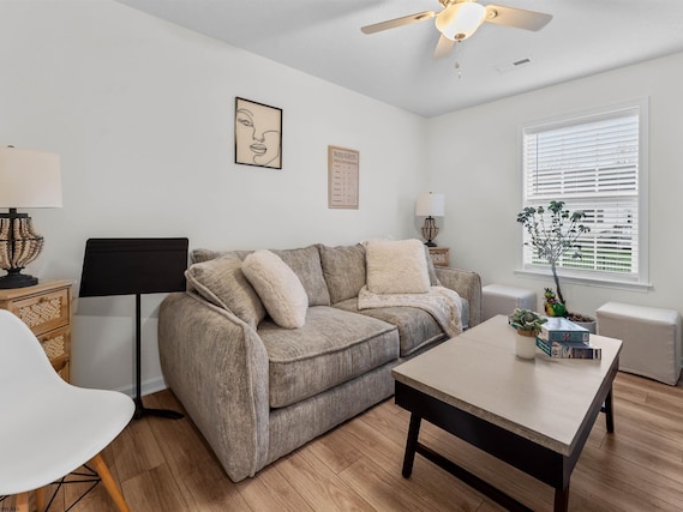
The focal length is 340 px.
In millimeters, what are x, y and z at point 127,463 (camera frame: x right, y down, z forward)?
(-975, 950, 1572)

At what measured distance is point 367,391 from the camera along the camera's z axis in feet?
6.27

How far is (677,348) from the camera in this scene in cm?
225

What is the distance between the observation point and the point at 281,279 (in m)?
1.94

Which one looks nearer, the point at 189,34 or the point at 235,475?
the point at 235,475

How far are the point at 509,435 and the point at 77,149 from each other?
2483mm

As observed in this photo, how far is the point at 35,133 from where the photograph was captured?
1.81 m

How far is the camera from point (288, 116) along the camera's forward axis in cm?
280

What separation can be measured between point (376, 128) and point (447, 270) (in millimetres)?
1646

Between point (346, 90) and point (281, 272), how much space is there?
2095mm

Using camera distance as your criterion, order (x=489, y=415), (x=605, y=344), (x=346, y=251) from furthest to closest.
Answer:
(x=346, y=251) → (x=605, y=344) → (x=489, y=415)

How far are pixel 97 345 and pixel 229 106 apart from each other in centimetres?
179

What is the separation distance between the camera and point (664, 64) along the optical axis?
98.1 inches

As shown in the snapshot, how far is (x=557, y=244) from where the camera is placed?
2.96 meters

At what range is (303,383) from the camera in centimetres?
157

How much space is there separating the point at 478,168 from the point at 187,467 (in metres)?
3.59

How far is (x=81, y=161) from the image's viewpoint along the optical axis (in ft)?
6.34

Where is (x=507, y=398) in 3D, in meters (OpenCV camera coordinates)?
(0.59, 0.51, 1.18)

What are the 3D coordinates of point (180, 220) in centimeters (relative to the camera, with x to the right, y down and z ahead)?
(-108, -24, 229)

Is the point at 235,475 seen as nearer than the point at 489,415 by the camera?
No

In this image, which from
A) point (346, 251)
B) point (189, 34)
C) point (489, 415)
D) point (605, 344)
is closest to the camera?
point (489, 415)

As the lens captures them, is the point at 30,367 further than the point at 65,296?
No

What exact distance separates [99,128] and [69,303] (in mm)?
1002
